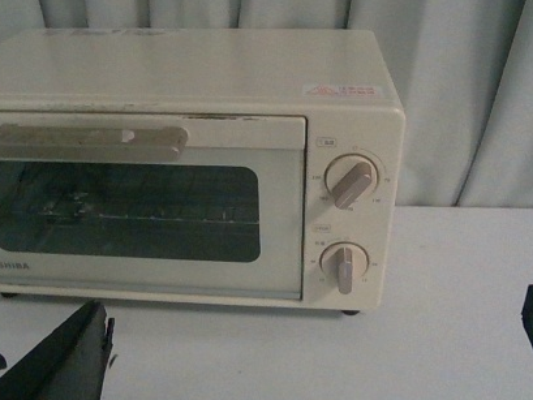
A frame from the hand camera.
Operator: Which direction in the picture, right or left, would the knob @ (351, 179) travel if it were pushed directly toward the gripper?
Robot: left
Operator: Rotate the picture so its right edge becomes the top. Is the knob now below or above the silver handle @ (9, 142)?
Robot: above
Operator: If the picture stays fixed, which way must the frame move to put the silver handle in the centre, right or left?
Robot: left
